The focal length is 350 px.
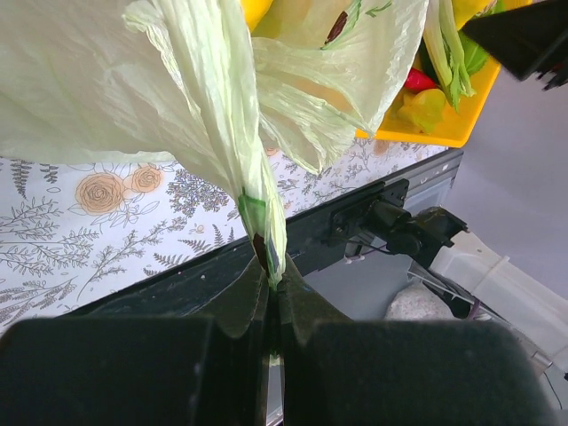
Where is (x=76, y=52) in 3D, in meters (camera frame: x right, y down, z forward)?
(-0.117, -0.095, 0.200)

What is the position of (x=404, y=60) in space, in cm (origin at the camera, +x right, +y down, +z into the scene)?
(7.9, -9.7, 21.5)

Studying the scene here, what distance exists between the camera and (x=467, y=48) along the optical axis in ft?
1.65

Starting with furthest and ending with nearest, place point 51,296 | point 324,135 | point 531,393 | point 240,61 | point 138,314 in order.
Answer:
point 138,314 > point 51,296 > point 324,135 > point 240,61 > point 531,393

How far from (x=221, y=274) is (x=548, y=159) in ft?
1.99

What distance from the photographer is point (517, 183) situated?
66.8 cm

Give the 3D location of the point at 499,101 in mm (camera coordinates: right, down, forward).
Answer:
(414, -214, 642)

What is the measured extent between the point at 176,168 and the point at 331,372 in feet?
1.07

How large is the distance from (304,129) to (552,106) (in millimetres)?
567

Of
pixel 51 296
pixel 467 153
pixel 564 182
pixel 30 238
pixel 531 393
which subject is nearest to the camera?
pixel 531 393

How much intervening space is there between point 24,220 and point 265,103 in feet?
0.70

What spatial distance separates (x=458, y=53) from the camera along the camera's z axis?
45.7 centimetres

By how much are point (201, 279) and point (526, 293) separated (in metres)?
0.41

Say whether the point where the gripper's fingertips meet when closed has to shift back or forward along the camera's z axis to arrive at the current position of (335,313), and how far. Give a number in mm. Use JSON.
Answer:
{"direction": "back", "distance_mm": 67}

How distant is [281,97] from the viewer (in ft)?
0.80

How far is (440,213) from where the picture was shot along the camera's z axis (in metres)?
0.52

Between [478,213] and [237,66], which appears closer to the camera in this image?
[237,66]

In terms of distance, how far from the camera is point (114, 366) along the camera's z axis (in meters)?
0.03

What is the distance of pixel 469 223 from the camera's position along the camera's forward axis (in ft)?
2.56

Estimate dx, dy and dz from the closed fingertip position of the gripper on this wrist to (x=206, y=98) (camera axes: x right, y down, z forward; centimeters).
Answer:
(-2.0, -5.3, -4.5)

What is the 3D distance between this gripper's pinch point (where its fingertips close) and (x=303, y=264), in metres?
0.41

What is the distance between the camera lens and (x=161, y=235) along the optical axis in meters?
0.36

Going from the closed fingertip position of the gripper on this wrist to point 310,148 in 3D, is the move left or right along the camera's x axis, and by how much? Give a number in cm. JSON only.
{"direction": "right", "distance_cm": 2.6}

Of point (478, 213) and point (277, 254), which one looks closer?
point (277, 254)

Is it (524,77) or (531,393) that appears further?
(524,77)

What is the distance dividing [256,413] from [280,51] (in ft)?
0.78

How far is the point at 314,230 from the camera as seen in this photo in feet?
1.75
